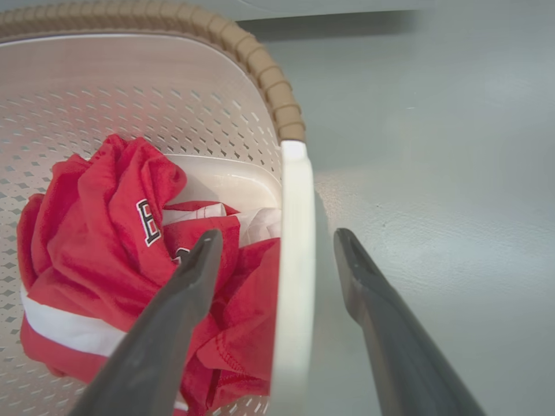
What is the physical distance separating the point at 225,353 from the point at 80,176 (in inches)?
6.16

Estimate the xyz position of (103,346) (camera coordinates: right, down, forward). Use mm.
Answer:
(-96, 76, 151)

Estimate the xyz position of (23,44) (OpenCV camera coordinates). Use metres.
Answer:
(-0.141, -0.091, 0.162)

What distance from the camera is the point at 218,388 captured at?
141mm

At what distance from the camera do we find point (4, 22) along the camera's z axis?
0.148 metres

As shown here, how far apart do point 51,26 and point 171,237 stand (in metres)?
0.126

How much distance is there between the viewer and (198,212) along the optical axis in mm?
194

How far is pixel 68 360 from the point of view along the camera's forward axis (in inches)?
6.10

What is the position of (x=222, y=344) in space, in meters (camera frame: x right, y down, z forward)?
(-0.024, 0.060, 0.120)

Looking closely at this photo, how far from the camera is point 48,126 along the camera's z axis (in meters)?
0.220

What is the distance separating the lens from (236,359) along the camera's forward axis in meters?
0.117

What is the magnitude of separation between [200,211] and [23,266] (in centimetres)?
10.9

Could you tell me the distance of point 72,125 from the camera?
0.219 m

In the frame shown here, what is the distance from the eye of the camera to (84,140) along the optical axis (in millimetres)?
228

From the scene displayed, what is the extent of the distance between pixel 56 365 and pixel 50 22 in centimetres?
18.6

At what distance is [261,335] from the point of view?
0.396ft
